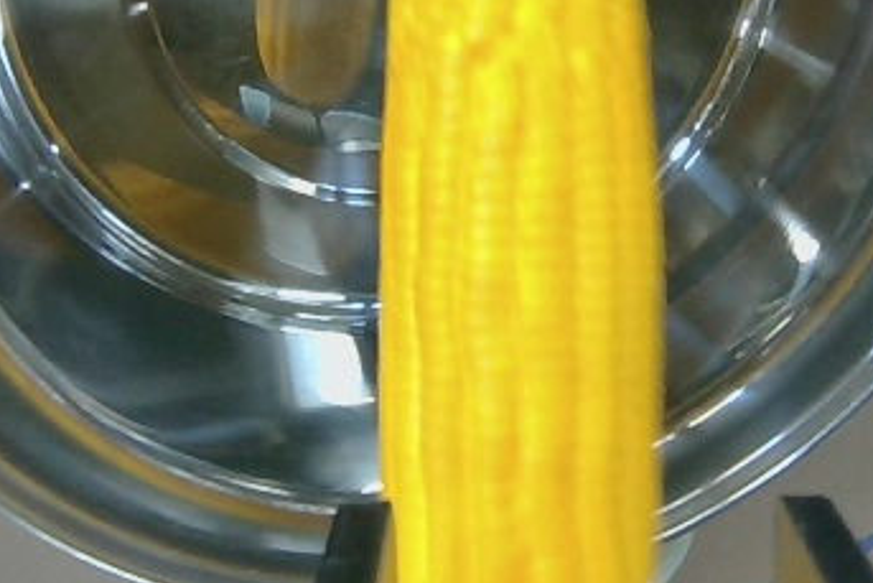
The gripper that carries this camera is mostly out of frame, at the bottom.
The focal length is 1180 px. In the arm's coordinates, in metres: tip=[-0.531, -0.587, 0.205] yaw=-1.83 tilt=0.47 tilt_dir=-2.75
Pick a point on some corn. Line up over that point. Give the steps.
Corn: at (520, 199)
Spot straight below the gripper: (453, 304)
Error right in the picture ≈ 0.014 m
Error up in the picture ≈ 0.018 m
Picture right, in the arm's axes = (cos(yaw), sin(yaw)) = (cos(-1.83), sin(-1.83)) = (-0.256, -0.967)
Picture up, in the arm's axes = (-sin(yaw), cos(yaw)) = (0.967, -0.256)
Move = error right × picture right + error up × picture up = 0.014 × (-0.256, -0.967) + 0.018 × (0.967, -0.256) = (0.014, -0.018) m
New position = tip + move = (-0.531, -0.587) + (0.014, -0.018) = (-0.517, -0.605) m
Length of the move = √(0.014² + (-0.018)²) = 0.023 m
Lined up before moving (within 0.02 m)? 0.023 ≥ 0.02, so no
